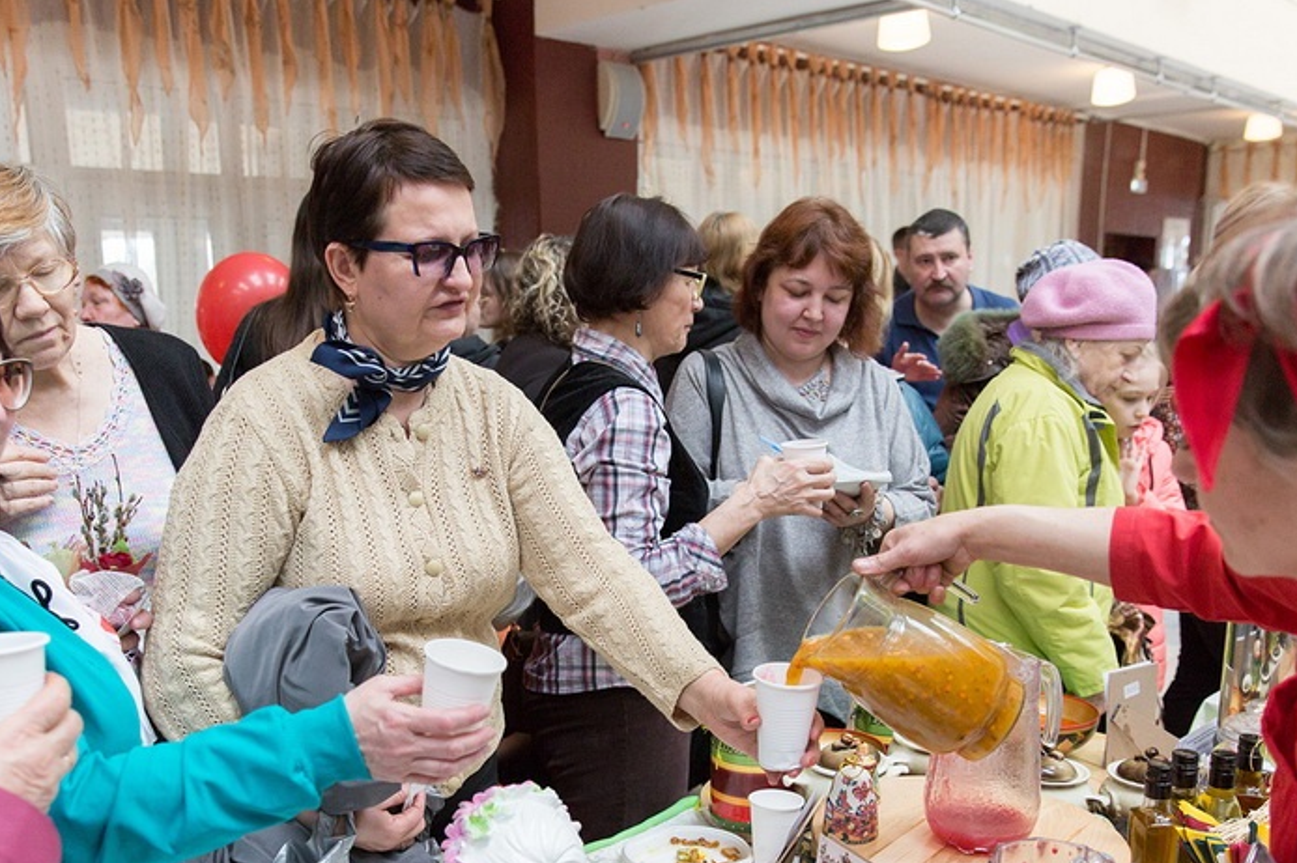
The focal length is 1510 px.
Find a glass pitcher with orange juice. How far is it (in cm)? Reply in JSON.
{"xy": [916, 669], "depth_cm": 153.7}
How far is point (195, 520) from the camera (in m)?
1.75
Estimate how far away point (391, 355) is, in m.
1.86
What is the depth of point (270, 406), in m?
1.79
